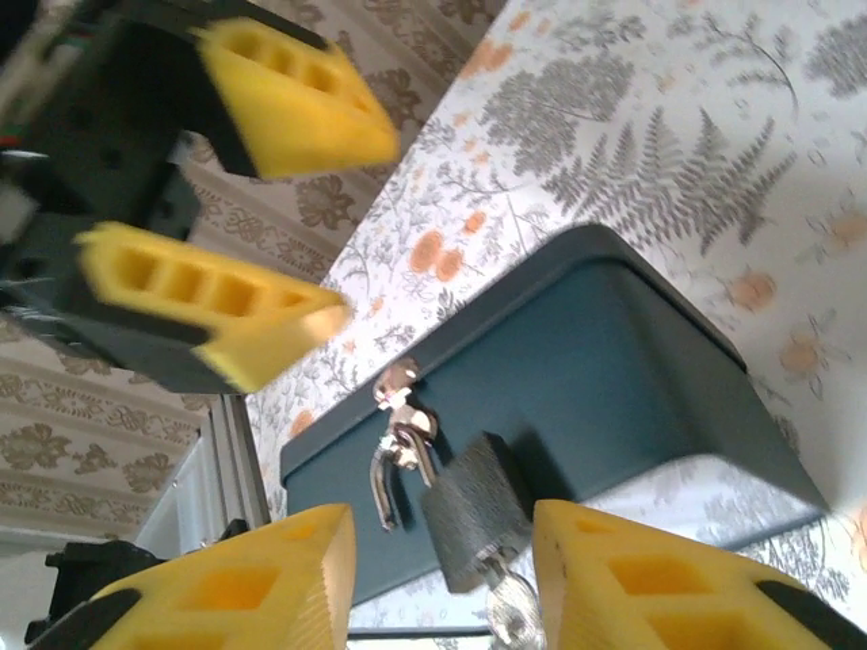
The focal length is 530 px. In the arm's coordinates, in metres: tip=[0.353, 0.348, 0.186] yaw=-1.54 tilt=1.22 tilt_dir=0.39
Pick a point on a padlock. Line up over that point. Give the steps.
Padlock: pixel (474, 512)
Going straight down, the gripper lands at: (766, 613)
Error right in the image ≈ -0.021 m
Error up in the image ≈ 0.014 m
Image right, in the arm's axes = (cos(yaw), sin(yaw)) = (cos(-1.54), sin(-1.54)) = (0.031, -1.000)
Image up, in the arm's axes = (-sin(yaw), cos(yaw)) = (1.000, 0.031)
Move = error right × image right + error up × image up = -0.021 × (0.031, -1.000) + 0.014 × (1.000, 0.031) = (0.013, 0.021) m
New position = tip + move = (0.353, 0.348) + (0.013, 0.021) = (0.366, 0.369) m
Distance to move = √(0.013² + 0.021²) = 0.025 m
Lined up already (within 0.02 m)? 0.025 ≥ 0.02, so no
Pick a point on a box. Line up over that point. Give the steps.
Box: pixel (569, 366)
Going straight down, the gripper lands at: (766, 613)
Error right in the image ≈ 0.008 m, ignoring height (the point only appears left of the landing spot because of the viewpoint)
Error up in the image ≈ 0.049 m
Image right, in the arm's axes = (cos(yaw), sin(yaw)) = (cos(-1.54), sin(-1.54)) = (0.031, -1.000)
Image up, in the arm's axes = (-sin(yaw), cos(yaw)) = (1.000, 0.031)
Move = error right × image right + error up × image up = 0.008 × (0.031, -1.000) + 0.049 × (1.000, 0.031) = (0.049, -0.006) m
New position = tip + move = (0.353, 0.348) + (0.049, -0.006) = (0.402, 0.342) m
Distance to move = √(0.049² + (-0.006)²) = 0.049 m
Lined up already (within 0.02 m)? 0.049 ≥ 0.02, so no
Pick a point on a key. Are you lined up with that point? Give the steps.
Key: pixel (508, 605)
Going straight down, the gripper lands at: (766, 613)
Error right in the image ≈ -0.018 m
Error up in the image ≈ -0.006 m
Image right, in the arm's axes = (cos(yaw), sin(yaw)) = (cos(-1.54), sin(-1.54)) = (0.031, -1.000)
Image up, in the arm's axes = (-sin(yaw), cos(yaw)) = (1.000, 0.031)
Move = error right × image right + error up × image up = -0.018 × (0.031, -1.000) + (-0.006) × (1.000, 0.031) = (-0.007, 0.018) m
New position = tip + move = (0.353, 0.348) + (-0.007, 0.018) = (0.346, 0.366) m
Distance to move = √((-0.007)² + 0.018²) = 0.019 m
Lined up (within 0.02 m)? 0.019 < 0.02, so yes
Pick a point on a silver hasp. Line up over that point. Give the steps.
Silver hasp: pixel (397, 440)
Going straight down, the gripper lands at: (766, 613)
Error right in the image ≈ -0.056 m
Error up in the image ≈ 0.046 m
Image right, in the arm's axes = (cos(yaw), sin(yaw)) = (cos(-1.54), sin(-1.54)) = (0.031, -1.000)
Image up, in the arm's axes = (-sin(yaw), cos(yaw)) = (1.000, 0.031)
Move = error right × image right + error up × image up = -0.056 × (0.031, -1.000) + 0.046 × (1.000, 0.031) = (0.044, 0.057) m
New position = tip + move = (0.353, 0.348) + (0.044, 0.057) = (0.397, 0.405) m
Distance to move = √(0.044² + 0.057²) = 0.072 m
Lined up already (within 0.02 m)? 0.072 ≥ 0.02, so no
